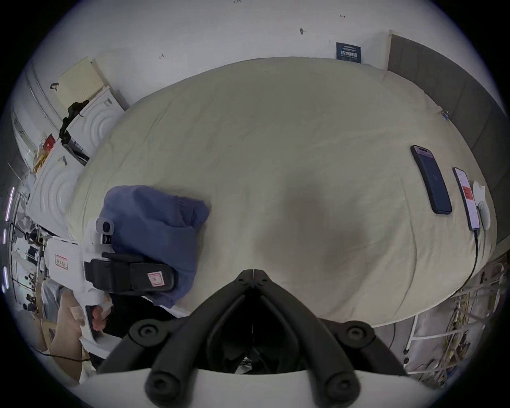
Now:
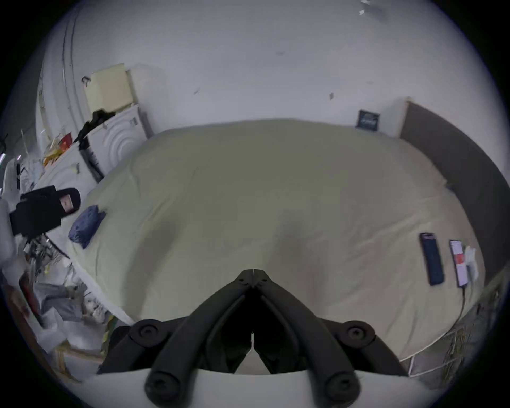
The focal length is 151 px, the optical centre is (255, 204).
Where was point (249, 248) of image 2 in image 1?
[187, 164]
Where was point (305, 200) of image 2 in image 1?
[251, 112]
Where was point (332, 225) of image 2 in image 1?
[279, 128]
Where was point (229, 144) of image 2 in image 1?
[191, 89]
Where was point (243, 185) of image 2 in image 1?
[193, 115]
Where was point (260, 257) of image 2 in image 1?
[194, 170]
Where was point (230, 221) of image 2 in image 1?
[175, 147]
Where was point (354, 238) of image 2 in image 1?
[308, 138]
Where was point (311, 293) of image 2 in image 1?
[245, 199]
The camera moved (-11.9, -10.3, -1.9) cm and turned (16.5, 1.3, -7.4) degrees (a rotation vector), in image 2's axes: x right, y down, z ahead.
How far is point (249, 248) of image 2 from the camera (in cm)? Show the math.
Same point in image 1: (187, 164)
Lens distortion: too large to triangulate
Depth by eye ≈ 29.0 cm
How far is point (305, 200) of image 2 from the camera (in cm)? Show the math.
Same point in image 1: (251, 112)
Lens distortion: too large to triangulate
Depth by eye ≈ 36.0 cm
